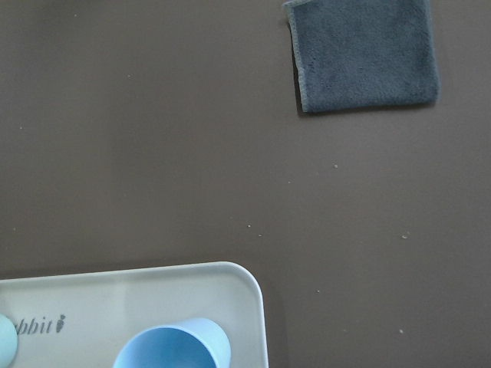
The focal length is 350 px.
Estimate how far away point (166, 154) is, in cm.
34.9
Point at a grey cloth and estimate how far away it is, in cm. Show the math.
Pixel: (364, 52)
Endpoints: (293, 58), (432, 47)
Size in pixels = sqrt((432 - 293)^2 + (58 - 47)^2) = 139 px
Actual size: about 12.4 cm
Distance = focal length * actual size / size in pixels = 350 * 12.4 / 139 = 31.2 cm
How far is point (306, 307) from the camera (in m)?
0.30
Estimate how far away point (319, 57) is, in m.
0.33
